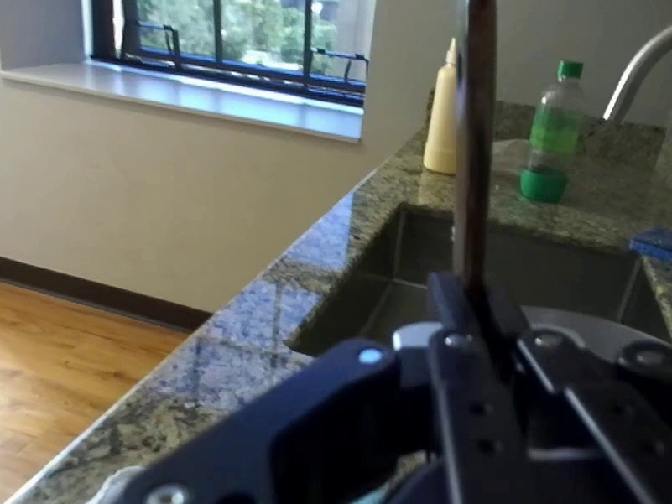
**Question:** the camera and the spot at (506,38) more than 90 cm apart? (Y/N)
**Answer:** Y

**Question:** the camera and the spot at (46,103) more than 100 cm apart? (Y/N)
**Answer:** Y

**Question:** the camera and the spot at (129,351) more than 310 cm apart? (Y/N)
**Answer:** N

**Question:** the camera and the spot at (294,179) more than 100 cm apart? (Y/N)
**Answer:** Y

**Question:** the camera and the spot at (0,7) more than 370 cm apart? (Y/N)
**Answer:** N

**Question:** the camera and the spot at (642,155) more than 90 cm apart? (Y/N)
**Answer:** Y

